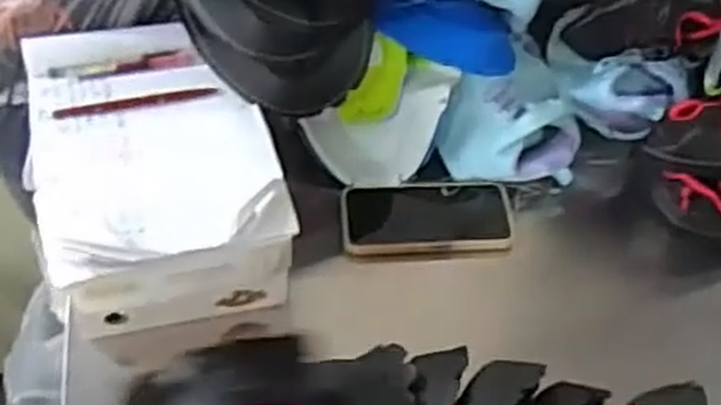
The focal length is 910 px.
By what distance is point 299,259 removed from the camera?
874 mm

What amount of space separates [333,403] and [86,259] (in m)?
0.26

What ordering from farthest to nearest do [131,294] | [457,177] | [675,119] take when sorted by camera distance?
1. [457,177]
2. [675,119]
3. [131,294]

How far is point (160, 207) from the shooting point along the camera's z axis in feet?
2.44

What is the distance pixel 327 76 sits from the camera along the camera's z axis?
0.84 metres

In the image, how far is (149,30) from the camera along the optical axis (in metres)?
0.89

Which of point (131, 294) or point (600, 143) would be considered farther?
point (600, 143)

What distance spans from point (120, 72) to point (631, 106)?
50.2 cm

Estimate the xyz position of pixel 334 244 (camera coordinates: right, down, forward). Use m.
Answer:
(-0.025, 0.040, 0.883)

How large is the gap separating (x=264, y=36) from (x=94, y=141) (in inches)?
6.82

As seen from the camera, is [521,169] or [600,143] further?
[600,143]

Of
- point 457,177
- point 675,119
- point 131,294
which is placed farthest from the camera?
point 457,177

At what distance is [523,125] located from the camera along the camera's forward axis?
87.8 cm

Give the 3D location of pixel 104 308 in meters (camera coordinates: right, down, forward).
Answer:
(-0.203, 0.084, 0.737)

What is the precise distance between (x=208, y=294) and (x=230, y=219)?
7.2 centimetres

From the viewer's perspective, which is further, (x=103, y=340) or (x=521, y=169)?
(x=521, y=169)

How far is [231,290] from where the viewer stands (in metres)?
0.76

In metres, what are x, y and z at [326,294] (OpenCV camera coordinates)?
(-0.033, 0.091, 0.902)

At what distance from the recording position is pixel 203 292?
75.9 centimetres

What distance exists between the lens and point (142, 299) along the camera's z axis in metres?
0.74

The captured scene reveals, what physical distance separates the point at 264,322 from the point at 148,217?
16.9 centimetres

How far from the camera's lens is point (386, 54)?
2.969 ft

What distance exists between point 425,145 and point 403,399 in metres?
0.38
